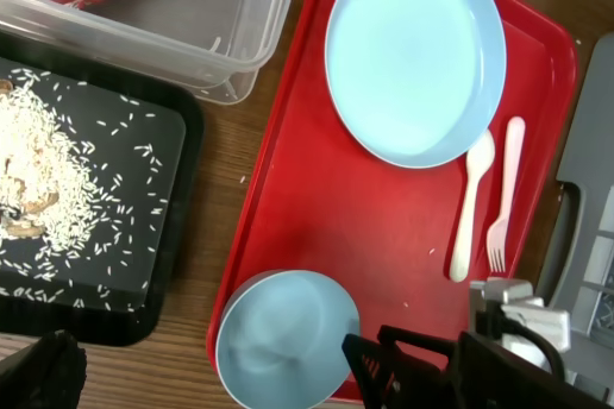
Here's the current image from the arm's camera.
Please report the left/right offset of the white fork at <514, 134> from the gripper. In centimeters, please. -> 24.7 centimeters right
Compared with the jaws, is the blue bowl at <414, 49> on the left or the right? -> Right
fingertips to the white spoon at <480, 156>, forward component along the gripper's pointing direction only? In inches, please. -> 11.5 inches
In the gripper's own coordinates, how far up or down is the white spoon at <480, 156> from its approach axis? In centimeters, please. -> 4.1 centimeters down
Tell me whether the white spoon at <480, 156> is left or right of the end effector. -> Right
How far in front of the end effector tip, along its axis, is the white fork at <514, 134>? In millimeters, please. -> 311 millimeters
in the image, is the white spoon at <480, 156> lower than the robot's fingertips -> No
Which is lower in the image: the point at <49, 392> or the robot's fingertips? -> The point at <49, 392>
